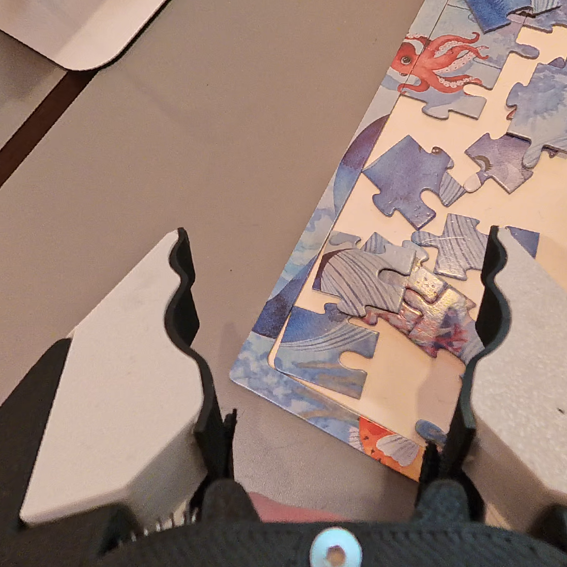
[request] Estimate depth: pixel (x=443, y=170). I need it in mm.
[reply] 215 mm
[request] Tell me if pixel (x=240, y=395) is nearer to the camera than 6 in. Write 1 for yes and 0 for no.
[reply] 0
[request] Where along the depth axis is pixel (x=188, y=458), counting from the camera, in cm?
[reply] 7 cm
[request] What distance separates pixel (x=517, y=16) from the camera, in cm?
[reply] 22 cm
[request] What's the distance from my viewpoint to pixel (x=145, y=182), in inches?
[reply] 10 in
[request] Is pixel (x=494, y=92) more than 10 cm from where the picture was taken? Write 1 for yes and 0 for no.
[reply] 1
